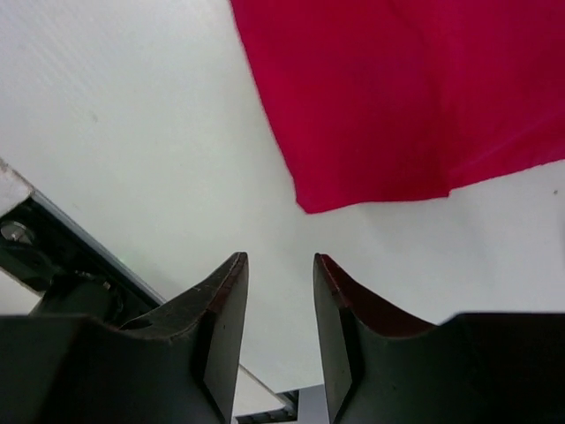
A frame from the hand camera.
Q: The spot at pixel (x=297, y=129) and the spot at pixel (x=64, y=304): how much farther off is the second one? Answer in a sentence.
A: The camera's distance to the spot at pixel (x=64, y=304) is greater than its distance to the spot at pixel (x=297, y=129) by 2.9 in.
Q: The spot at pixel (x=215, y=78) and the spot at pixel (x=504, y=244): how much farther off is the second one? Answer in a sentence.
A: The camera's distance to the spot at pixel (x=504, y=244) is greater than its distance to the spot at pixel (x=215, y=78) by 2.1 in.
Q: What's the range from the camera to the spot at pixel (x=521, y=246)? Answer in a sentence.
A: From the lens, the spot at pixel (x=521, y=246) is about 10.1 in away.
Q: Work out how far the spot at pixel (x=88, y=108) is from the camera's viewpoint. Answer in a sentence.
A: The spot at pixel (x=88, y=108) appears at a camera distance of 8.9 in.
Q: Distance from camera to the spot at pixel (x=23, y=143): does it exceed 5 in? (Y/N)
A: Y
